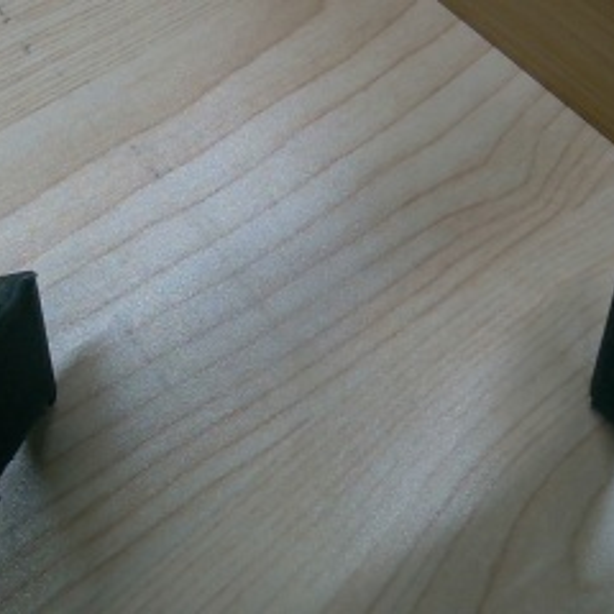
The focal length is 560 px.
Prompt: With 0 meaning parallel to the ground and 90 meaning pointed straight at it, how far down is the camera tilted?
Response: Roughly 68°.

